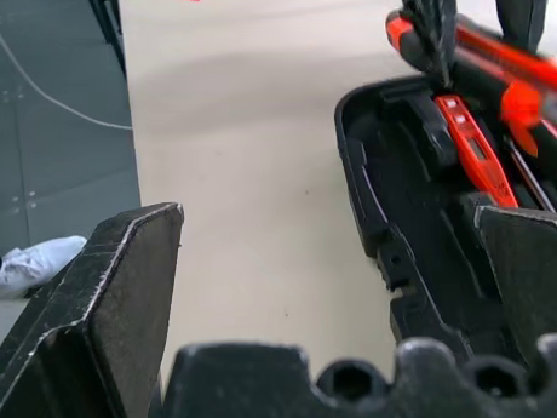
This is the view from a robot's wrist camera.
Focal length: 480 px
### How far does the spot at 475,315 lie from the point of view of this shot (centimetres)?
About 21.3 centimetres.

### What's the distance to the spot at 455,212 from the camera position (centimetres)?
About 24.2 centimetres.

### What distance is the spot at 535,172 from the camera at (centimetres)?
About 25.0 centimetres.

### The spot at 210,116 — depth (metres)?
About 0.308 metres.

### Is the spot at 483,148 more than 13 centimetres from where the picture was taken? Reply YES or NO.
YES.

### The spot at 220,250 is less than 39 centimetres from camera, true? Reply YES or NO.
YES.

